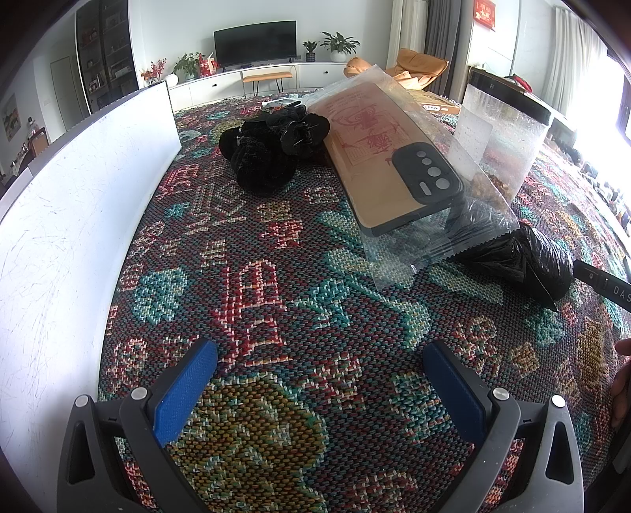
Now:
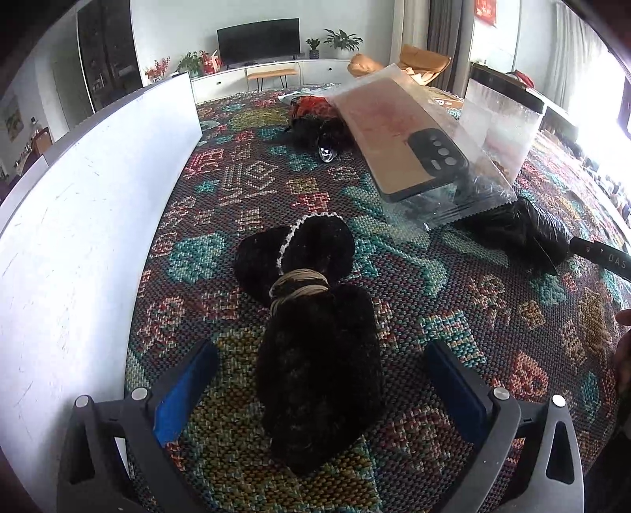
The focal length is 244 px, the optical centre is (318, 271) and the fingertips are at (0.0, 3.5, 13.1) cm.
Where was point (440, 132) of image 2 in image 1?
[431, 147]
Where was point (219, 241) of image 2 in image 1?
[182, 277]
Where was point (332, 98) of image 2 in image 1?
[311, 106]
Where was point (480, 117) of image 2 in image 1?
[479, 127]
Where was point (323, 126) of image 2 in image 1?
[302, 138]
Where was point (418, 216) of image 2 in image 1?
[403, 246]
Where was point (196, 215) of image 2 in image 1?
[162, 244]
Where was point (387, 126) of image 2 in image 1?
[369, 140]
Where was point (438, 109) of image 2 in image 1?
[428, 120]
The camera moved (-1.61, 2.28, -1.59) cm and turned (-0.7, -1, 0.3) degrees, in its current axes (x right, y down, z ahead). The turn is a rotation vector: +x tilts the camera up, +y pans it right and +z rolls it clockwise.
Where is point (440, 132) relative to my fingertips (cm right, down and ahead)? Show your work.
In image 1: (431, 147)
Lens distortion: too large to triangulate
Depth ≈ 13.7 cm
Right of the camera ≈ 8.7 cm
Down from the camera ≈ -9.9 cm
Offset = (right, down, depth) - fingertips = (8.7, -9.9, 13.7) - (0.0, 3.5, 13.1) = (8.7, -13.4, 0.6) cm
Between the fingers? no
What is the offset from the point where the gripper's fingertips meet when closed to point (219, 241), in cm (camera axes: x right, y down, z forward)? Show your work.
In image 1: (182, 277)
Lens distortion: too large to triangulate
Depth ≈ 15.2 cm
Right of the camera ≈ -6.6 cm
Down from the camera ≈ -2.0 cm
Offset = (right, down, depth) - fingertips = (-6.6, -2.0, 15.2) - (0.0, 3.5, 13.1) = (-6.6, -5.5, 2.1) cm
Between the fingers? no
